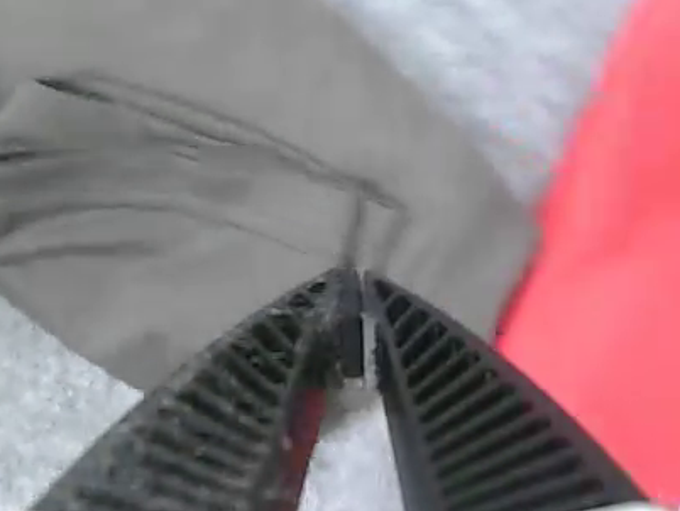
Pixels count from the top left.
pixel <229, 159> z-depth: 22.8 centimetres
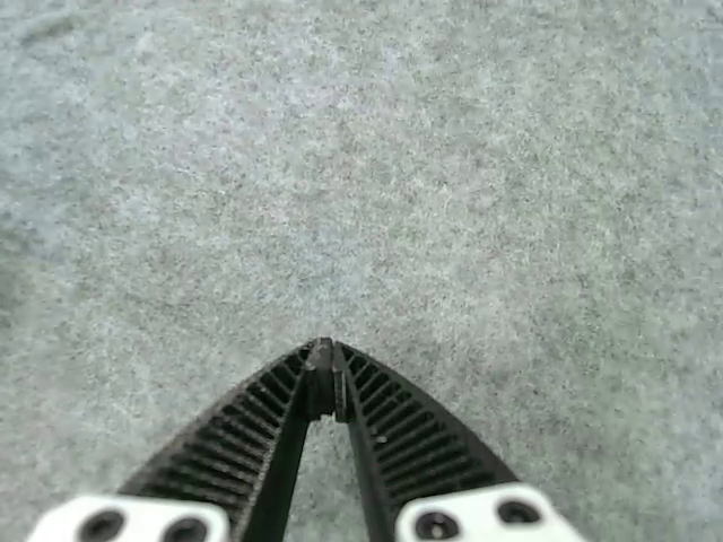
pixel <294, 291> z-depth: 16.1 centimetres
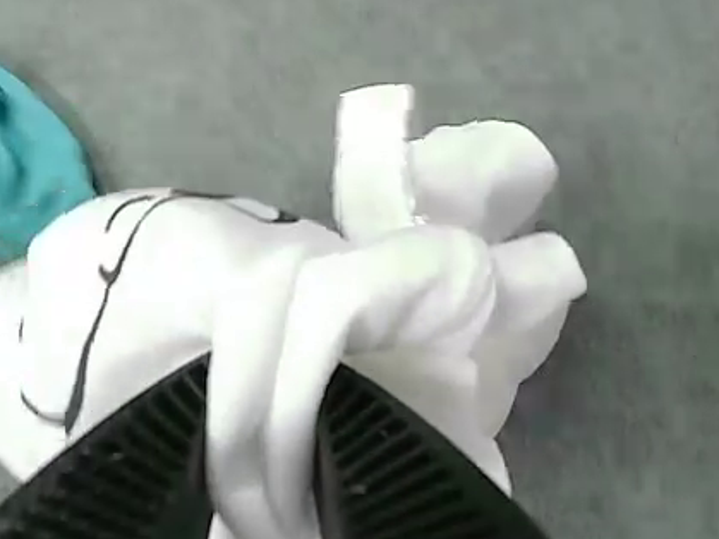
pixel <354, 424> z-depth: 10.9 centimetres
